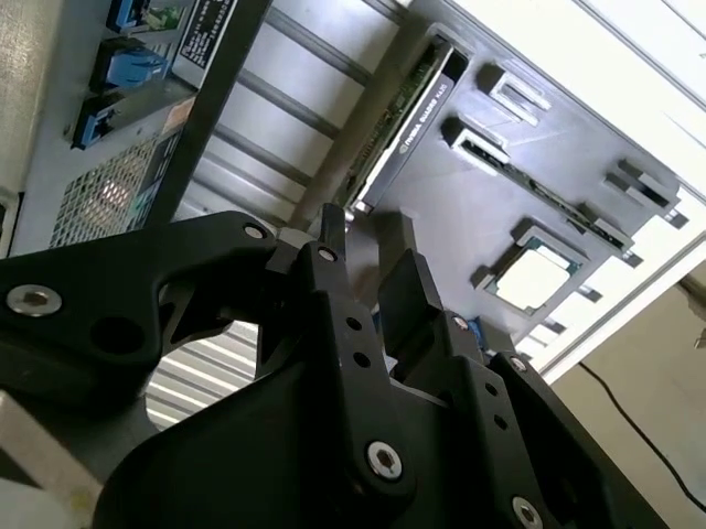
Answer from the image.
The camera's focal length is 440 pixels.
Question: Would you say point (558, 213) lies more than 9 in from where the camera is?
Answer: yes

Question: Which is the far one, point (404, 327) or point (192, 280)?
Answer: point (404, 327)

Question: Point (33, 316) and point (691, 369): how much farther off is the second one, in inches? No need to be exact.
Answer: 57 in

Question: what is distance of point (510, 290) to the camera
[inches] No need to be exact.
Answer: 13 in

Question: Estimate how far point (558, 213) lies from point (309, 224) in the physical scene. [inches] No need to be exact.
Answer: 7 in

